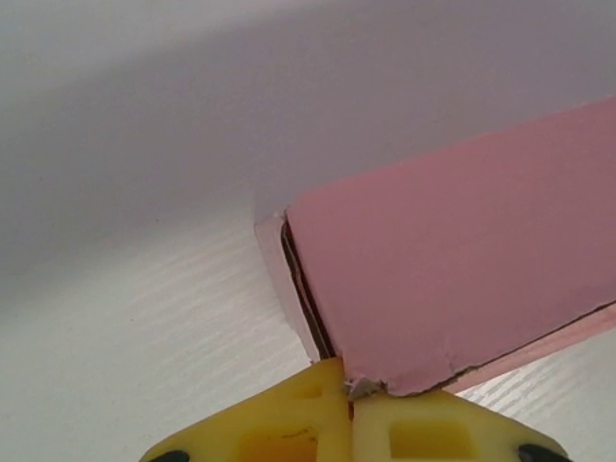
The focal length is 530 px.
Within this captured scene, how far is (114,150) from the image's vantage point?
7.23 inches

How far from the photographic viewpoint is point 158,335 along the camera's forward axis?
0.615 feet

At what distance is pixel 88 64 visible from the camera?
0.182 meters

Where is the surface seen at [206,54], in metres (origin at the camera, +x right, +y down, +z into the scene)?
(-0.036, -0.063, 0.188)

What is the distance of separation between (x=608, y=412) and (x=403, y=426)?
0.189 m

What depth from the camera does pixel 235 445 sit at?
7.1 cm

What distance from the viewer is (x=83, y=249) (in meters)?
0.183

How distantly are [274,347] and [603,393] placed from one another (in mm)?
138

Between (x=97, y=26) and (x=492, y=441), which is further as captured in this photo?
(x=97, y=26)

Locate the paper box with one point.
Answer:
[515, 238]

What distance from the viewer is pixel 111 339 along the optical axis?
185mm

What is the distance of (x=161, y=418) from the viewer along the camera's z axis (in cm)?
18.8

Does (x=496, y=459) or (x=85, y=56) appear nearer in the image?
(x=496, y=459)

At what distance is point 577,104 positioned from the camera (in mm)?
211

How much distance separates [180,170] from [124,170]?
1.8 cm

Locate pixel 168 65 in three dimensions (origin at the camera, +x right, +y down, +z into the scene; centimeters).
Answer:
(-4.9, -5.8, 18.6)
